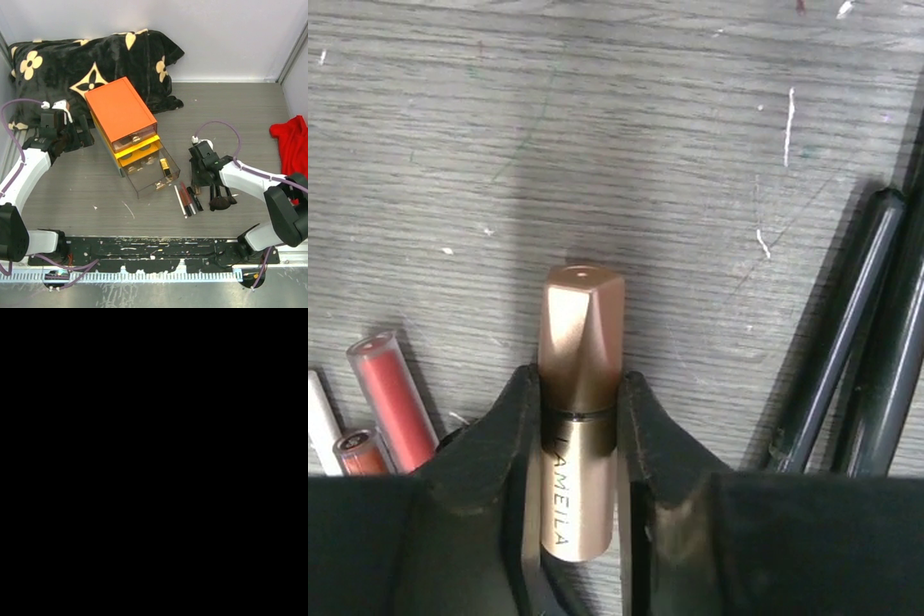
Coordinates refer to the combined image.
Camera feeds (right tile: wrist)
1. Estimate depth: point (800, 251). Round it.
5 inches
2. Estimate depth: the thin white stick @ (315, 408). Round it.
6 inches
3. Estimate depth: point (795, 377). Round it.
6 inches
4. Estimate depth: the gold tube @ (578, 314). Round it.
5 inches
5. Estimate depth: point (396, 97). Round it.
5 inches
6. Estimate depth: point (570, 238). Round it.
5 inches
